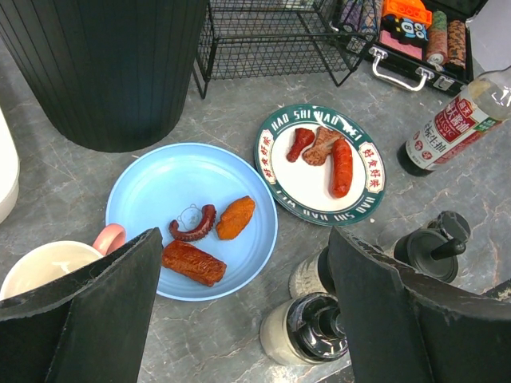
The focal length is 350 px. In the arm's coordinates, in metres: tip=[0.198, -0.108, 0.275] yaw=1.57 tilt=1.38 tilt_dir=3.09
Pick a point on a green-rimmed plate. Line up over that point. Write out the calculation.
Green-rimmed plate: pixel (298, 181)
Where the gripper would land: (194, 322)
Gap right in the picture ≈ 0.131 m
Gap up in the picture ≈ 0.189 m
Picture right, in the arm's axes = (cos(yaw), sin(yaw)) = (cos(1.57), sin(1.57)) = (0.001, 1.000)
Picture up, in the arm's axes = (-sin(yaw), cos(yaw)) = (-1.000, 0.001)
Move = gap right · picture right + gap up · picture up = 0.131 · (0.001, 1.000) + 0.189 · (-1.000, 0.001) = (-0.189, 0.131) m
Target = tip + move = (0.198, -0.108) + (-0.189, 0.131) = (0.009, 0.023) m
Length of the move = √((-0.189)² + 0.131²) = 0.230 m
Already lined up (within 0.02 m)? 0.230 ≥ 0.02, so no
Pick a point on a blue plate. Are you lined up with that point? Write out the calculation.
Blue plate: pixel (187, 175)
Where the gripper would land: (194, 322)
Gap right in the picture ≈ -0.022 m
Gap up in the picture ≈ 0.177 m
Picture right, in the arm's axes = (cos(yaw), sin(yaw)) = (cos(1.57), sin(1.57)) = (0.001, 1.000)
Picture up, in the arm's axes = (-sin(yaw), cos(yaw)) = (-1.000, 0.001)
Move = gap right · picture right + gap up · picture up = -0.022 · (0.001, 1.000) + 0.177 · (-1.000, 0.001) = (-0.177, -0.022) m
Target = tip + move = (0.198, -0.108) + (-0.177, -0.022) = (0.021, -0.130) m
Length of the move = √((-0.177)² + (-0.022)²) = 0.178 m
Lined up (within 0.02 m)? 0.178 ≥ 0.02, so no
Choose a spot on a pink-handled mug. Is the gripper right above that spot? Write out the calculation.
Pink-handled mug: pixel (60, 257)
Where the gripper would land: (194, 322)
Gap right in the picture ≈ -0.124 m
Gap up in the picture ≈ 0.037 m
Picture right, in the arm's axes = (cos(yaw), sin(yaw)) = (cos(1.57), sin(1.57)) = (0.001, 1.000)
Picture up, in the arm's axes = (-sin(yaw), cos(yaw)) = (-1.000, 0.001)
Move = gap right · picture right + gap up · picture up = -0.124 · (0.001, 1.000) + 0.037 · (-1.000, 0.001) = (-0.037, -0.124) m
Target = tip + move = (0.198, -0.108) + (-0.037, -0.124) = (0.161, -0.232) m
Length of the move = √((-0.037)² + (-0.124)²) = 0.129 m
Lined up (within 0.02 m)? 0.129 ≥ 0.02, so no
